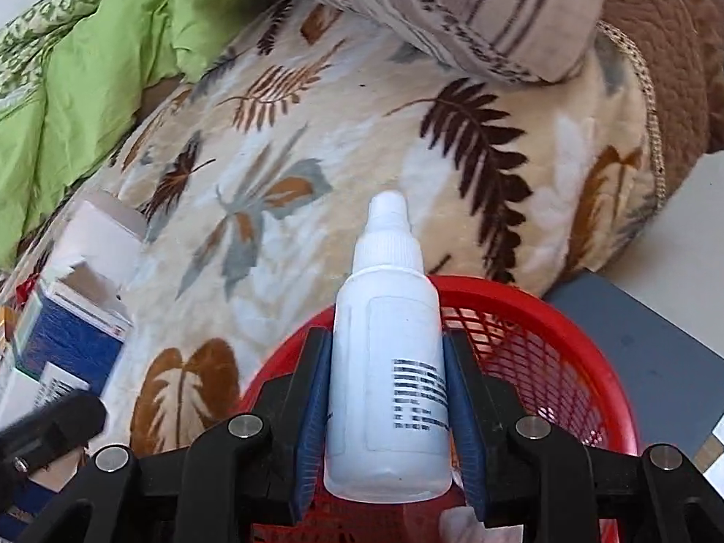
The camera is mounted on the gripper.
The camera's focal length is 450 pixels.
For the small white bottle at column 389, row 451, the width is 28 mm.
